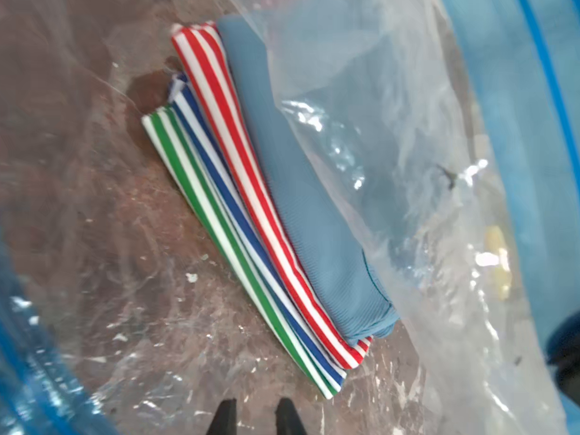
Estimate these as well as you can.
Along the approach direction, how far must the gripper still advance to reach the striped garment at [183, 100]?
About 10cm
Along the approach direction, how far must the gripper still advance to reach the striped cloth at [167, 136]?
About 9cm
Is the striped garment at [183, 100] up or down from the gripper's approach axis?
Up
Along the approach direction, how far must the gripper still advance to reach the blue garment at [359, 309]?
About 9cm
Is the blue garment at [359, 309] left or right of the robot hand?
Right
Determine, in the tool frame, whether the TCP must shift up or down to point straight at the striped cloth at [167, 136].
Up
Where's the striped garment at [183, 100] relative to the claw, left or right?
Left
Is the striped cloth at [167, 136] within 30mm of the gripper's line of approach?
Nope
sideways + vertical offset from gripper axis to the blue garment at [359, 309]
6cm to the right and 4cm down
